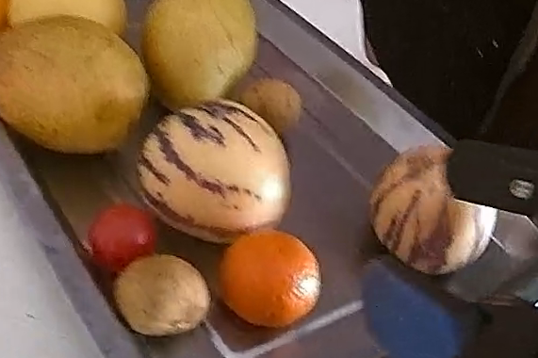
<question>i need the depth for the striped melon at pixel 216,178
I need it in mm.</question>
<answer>232 mm.</answer>
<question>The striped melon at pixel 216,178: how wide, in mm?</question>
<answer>53 mm.</answer>
